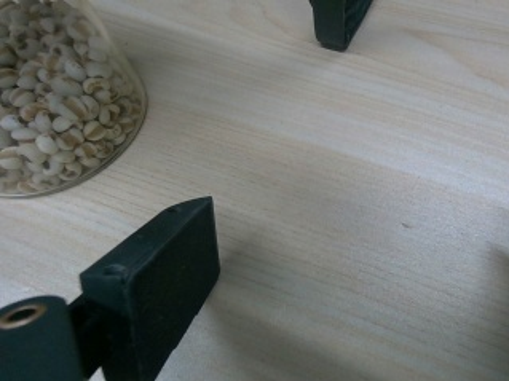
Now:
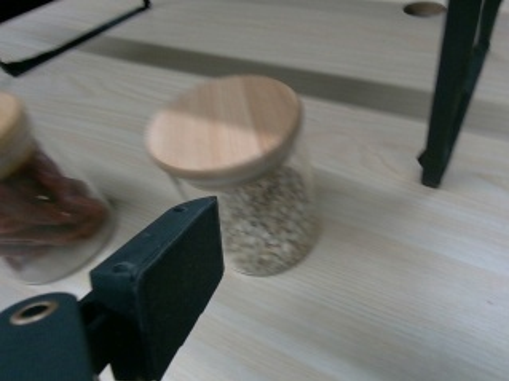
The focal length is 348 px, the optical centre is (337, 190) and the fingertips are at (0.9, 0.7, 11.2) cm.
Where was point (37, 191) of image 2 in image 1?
out of view
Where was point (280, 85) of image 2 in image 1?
out of view
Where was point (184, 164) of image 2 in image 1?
out of view
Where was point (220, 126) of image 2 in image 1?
out of view
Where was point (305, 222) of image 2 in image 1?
[85, 98]
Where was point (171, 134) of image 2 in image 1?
out of view
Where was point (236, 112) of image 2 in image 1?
out of view
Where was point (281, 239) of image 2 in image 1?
[39, 130]
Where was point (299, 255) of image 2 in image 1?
[88, 160]
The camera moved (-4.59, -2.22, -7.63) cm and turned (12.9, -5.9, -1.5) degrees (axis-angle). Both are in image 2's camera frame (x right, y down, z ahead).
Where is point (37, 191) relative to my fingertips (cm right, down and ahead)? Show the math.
Same point in image 1: out of view, so can't triangulate
Depth by eye ≈ 17.0 cm
Right of the camera ≈ -14.8 cm
Down from the camera ≈ 0.0 cm
From the fingertips = (right, down, depth) - fingertips = (-14.8, 0.0, 17.0) - (0.9, 0.7, 11.2) = (-15.7, -0.7, 5.8) cm
If I closed now, would that point be between the fingertips? no
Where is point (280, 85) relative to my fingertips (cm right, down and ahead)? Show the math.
Same point in image 1: out of view, so can't triangulate
Depth by eye ≈ 16.2 cm
Right of the camera = (x - centre x) * depth / focal length = (280 - 337) * 16.2 / 348 = -2.7 cm
Down from the camera = (y - centre y) * depth / focal length = (85 - 190) * 16.2 / 348 = -4.9 cm
From the fingertips = (right, down, depth) - fingertips = (-2.7, -4.9, 16.2) - (0.9, 0.7, 11.2) = (-3.6, -5.6, 5.0) cm
If I closed now, would that point be between the fingertips? no
